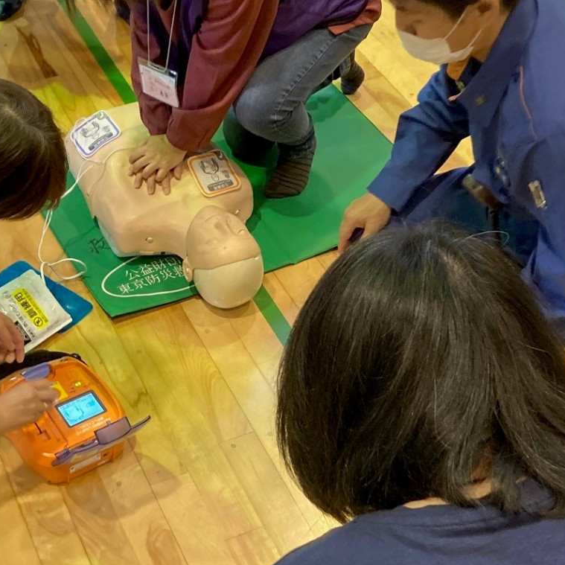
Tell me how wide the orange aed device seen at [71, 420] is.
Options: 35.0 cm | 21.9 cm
21.9 cm
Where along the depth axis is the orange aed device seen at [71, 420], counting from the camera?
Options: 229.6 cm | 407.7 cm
229.6 cm
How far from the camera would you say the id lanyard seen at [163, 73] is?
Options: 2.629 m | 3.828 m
2.629 m
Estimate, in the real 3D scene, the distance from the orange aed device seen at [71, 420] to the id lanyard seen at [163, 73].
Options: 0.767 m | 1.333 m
0.767 m
